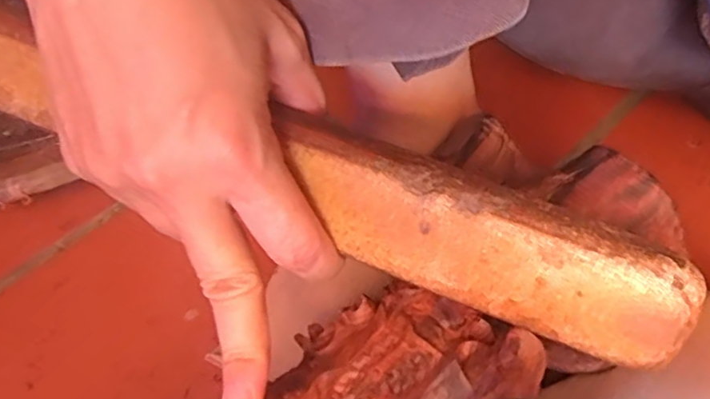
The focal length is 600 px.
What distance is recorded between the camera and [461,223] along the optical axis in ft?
0.631

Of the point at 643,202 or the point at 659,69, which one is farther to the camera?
the point at 659,69

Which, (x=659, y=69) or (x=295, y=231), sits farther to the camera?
(x=659, y=69)

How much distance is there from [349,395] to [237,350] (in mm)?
40

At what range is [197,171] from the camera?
0.177 m

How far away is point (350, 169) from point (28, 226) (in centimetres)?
28.8

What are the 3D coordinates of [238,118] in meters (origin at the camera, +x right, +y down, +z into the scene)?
(-0.033, -0.024, 0.178)

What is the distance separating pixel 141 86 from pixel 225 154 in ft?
0.096

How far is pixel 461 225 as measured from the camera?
0.632 feet

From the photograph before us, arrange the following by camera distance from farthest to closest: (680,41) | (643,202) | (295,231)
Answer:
(680,41)
(643,202)
(295,231)

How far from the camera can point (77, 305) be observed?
0.370m

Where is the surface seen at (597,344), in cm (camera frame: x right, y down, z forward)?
(8.1, 4.8, 19.3)

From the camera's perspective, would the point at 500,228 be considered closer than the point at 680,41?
Yes

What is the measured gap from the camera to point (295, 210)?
19.1cm

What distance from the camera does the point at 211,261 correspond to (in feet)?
0.644

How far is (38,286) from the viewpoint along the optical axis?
0.381m

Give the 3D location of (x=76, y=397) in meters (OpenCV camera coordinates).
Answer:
(-0.146, 0.105, 0.332)

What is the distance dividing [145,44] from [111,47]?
11 mm

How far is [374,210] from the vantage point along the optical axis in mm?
201

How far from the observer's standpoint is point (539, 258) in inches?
7.41

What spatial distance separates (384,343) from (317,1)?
0.402ft

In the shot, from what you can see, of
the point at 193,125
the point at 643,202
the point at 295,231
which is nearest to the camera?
the point at 193,125

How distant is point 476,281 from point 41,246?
308 mm
